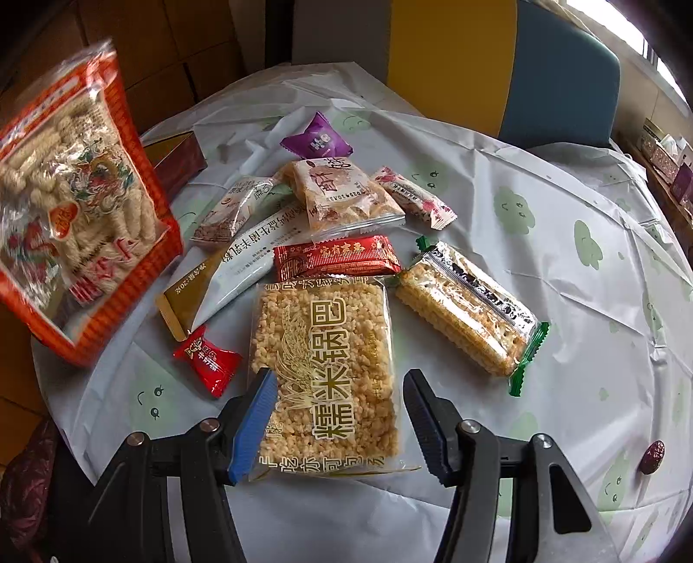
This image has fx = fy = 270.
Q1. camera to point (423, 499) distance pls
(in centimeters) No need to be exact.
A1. 10

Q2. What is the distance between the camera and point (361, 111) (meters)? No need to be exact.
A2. 0.28

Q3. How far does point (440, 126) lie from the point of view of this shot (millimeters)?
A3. 273

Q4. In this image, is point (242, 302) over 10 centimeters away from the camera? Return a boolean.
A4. True

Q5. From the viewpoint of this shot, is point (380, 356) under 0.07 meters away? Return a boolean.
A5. False

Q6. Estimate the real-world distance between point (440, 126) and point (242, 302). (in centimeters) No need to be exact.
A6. 32

